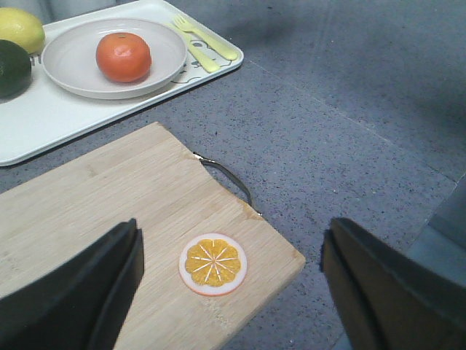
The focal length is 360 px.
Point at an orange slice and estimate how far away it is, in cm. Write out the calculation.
Pixel: (212, 266)
Opposite edges: (179, 269), (246, 259)
Apparent size = sqrt((246 - 179)^2 + (269 - 259)^2) = 68 px
Real size ≈ 5.8 cm
Distance = focal length * real size / apparent size = 360 * 5.8 / 68 = 30.7 cm
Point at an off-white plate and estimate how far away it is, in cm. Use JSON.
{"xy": [68, 56], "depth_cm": 54.0}
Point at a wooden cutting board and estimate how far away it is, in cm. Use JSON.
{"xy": [143, 176], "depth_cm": 37.3}
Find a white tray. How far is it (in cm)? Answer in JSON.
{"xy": [46, 117], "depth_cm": 44.7}
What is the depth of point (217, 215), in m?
0.345
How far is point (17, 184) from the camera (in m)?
0.378
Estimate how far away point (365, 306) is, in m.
0.090
